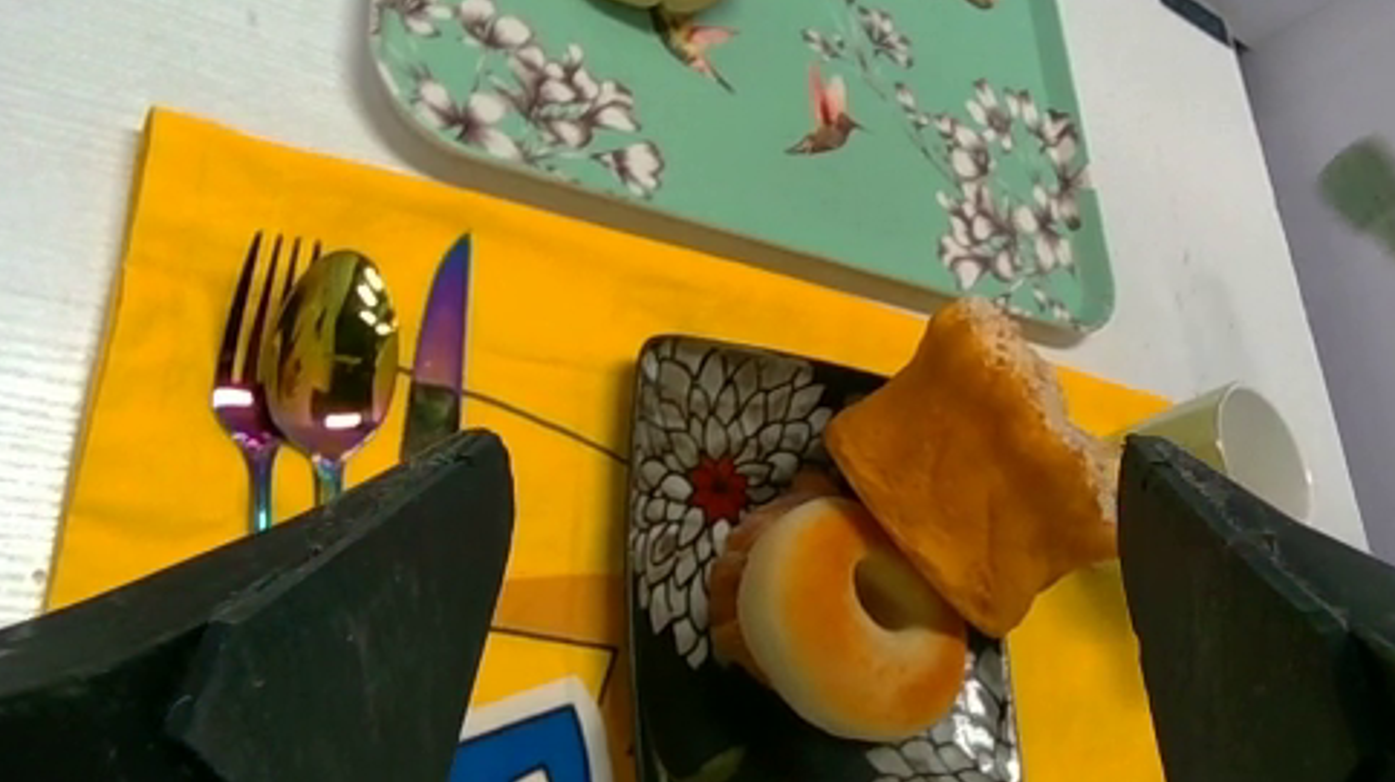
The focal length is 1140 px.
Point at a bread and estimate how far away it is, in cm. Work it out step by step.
Position in the image: (966, 457)
Endpoints: (902, 369), (1066, 570)
Apparent span = sqrt((1066 - 902)**2 + (570 - 369)**2) = 259 px
Actual span ~ 9.6 cm
Depth = focal length * actual span / apparent span = 1140 * 9.6 / 259 = 42.3 cm
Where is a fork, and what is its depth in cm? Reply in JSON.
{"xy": [241, 405], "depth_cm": 35.5}
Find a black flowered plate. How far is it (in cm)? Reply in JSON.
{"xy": [740, 780], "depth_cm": 41.4}
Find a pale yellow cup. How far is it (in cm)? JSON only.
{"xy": [1228, 428], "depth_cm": 55.3}
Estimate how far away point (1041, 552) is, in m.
0.414
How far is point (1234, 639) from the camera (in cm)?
10.1
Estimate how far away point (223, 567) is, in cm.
9.7
